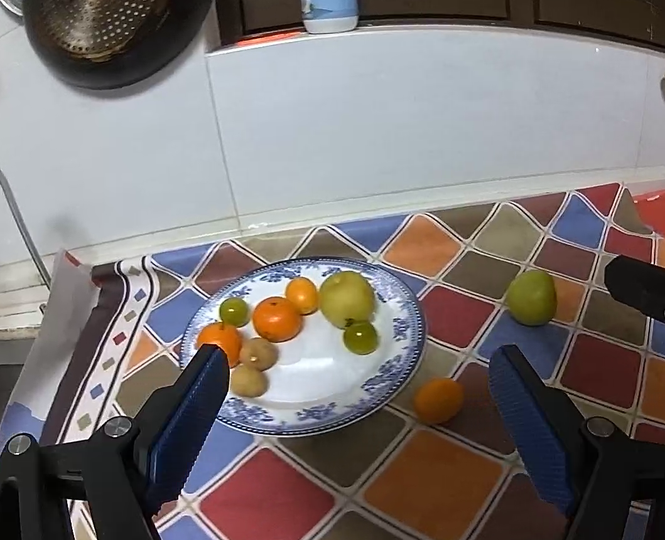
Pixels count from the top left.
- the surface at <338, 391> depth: 285 mm.
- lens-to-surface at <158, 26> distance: 274 mm.
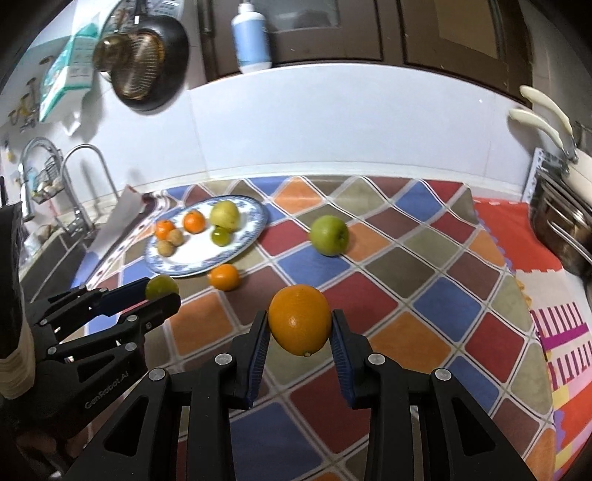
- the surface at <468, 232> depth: 293 mm.
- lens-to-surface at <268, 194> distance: 413 mm.
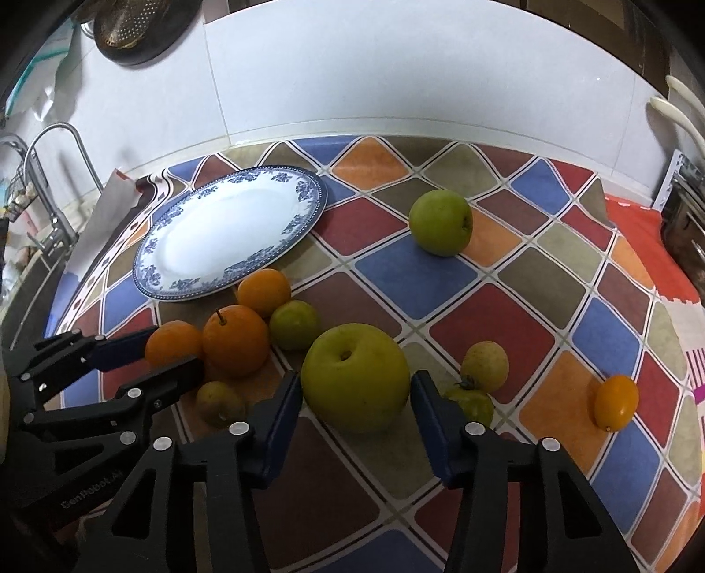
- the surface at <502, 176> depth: 266 mm.
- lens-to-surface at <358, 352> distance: 108 mm.
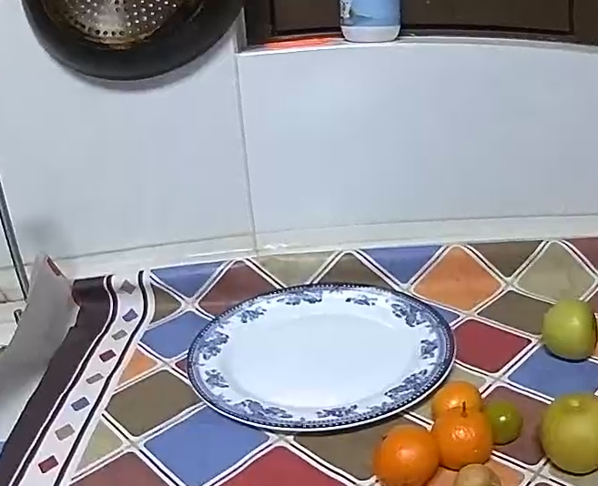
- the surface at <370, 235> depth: 577 mm.
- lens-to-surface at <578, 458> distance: 284 mm.
